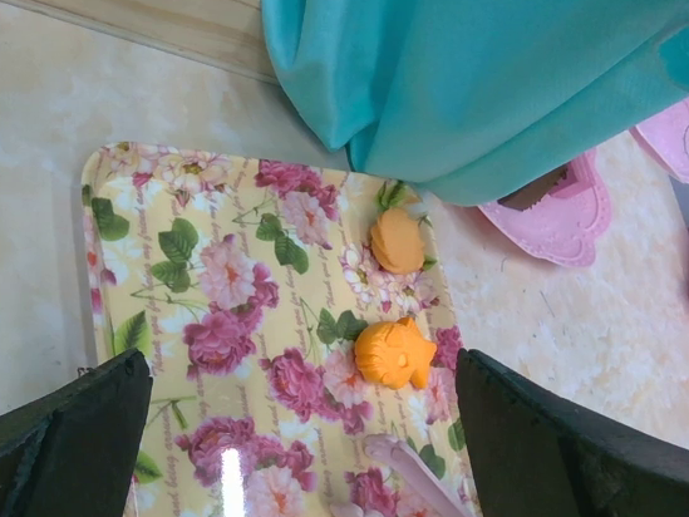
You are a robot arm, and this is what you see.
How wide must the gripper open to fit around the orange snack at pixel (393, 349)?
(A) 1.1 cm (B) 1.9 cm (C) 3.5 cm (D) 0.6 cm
(C)
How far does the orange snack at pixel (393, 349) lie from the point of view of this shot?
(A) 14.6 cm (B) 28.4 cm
(B)
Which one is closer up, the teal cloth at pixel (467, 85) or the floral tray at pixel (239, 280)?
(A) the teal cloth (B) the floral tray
(A)
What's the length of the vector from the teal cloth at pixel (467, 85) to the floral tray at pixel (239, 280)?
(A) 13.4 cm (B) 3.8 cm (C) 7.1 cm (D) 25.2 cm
(A)
